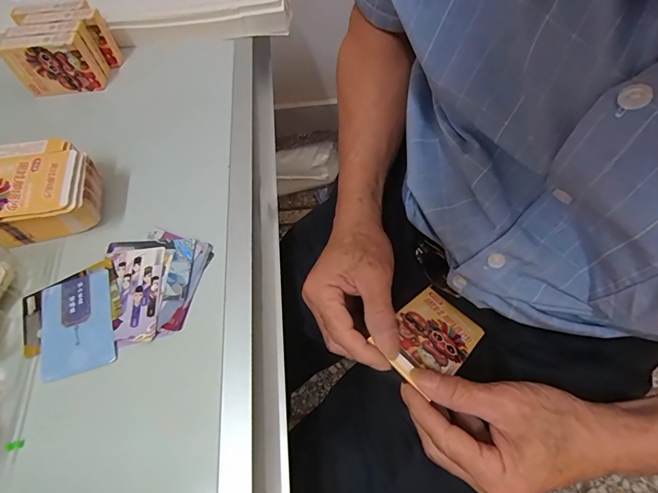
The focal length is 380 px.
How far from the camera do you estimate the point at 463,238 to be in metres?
0.296

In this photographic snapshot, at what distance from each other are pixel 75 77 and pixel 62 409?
0.406 metres

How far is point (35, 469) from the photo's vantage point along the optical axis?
0.272 metres

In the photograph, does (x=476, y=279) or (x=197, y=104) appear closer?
(x=476, y=279)

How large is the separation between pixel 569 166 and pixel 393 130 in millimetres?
196

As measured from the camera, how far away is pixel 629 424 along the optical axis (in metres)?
0.257

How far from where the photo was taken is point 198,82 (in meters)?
0.563

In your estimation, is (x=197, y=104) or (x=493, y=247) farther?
(x=197, y=104)

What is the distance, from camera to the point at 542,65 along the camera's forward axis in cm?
19.7

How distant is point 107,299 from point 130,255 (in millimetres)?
45

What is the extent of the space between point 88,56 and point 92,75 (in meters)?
0.021

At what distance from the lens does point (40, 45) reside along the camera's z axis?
0.439m

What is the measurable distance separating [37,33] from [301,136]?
3.380 ft

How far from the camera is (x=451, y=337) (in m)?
0.343

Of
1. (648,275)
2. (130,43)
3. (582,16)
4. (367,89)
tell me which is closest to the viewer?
(582,16)

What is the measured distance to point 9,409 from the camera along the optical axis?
29.1 centimetres

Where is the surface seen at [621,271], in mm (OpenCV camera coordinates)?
(169, 14, 229)

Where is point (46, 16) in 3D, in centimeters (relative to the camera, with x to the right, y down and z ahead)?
(-36.1, -29.4, 47.1)

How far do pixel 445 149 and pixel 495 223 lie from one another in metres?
0.089

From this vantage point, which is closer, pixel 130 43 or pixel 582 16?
pixel 582 16

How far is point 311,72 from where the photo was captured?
1335 mm

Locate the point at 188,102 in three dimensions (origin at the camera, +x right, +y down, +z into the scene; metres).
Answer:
(-0.216, -0.220, 0.574)

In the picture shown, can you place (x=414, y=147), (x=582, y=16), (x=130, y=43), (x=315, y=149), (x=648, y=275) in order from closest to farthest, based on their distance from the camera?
(x=582, y=16)
(x=648, y=275)
(x=414, y=147)
(x=130, y=43)
(x=315, y=149)
